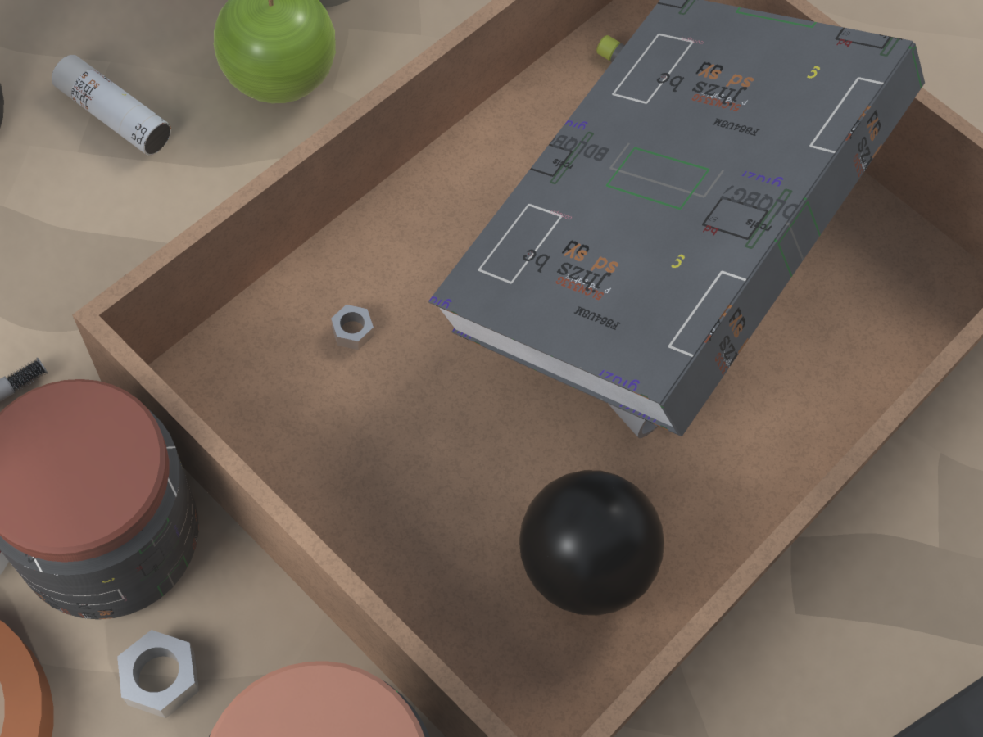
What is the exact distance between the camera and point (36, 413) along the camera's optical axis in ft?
1.864

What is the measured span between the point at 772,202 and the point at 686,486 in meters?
0.163

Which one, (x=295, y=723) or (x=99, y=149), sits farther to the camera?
(x=99, y=149)

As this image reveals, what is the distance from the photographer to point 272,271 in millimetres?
711

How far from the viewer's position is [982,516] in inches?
26.87

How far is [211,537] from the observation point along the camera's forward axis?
64.8 cm

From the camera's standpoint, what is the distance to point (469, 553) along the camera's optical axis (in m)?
0.651

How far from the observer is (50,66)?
76.1cm

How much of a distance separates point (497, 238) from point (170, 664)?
24.9 centimetres

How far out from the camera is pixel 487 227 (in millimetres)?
644

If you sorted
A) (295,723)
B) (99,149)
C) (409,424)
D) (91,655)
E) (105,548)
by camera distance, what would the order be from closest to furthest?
1. (295,723)
2. (105,548)
3. (91,655)
4. (409,424)
5. (99,149)

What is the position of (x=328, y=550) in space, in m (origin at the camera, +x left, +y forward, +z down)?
(0.069, 0.572, 0.077)

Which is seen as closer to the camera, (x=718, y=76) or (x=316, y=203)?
(x=718, y=76)

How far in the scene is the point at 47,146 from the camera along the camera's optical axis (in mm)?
737

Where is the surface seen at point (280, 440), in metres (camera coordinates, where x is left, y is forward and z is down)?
(0.105, 0.669, 0.036)

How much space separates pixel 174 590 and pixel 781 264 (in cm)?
31.7

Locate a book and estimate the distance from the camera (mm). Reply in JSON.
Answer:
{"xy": [679, 202], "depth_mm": 602}

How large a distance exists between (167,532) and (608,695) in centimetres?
21.5
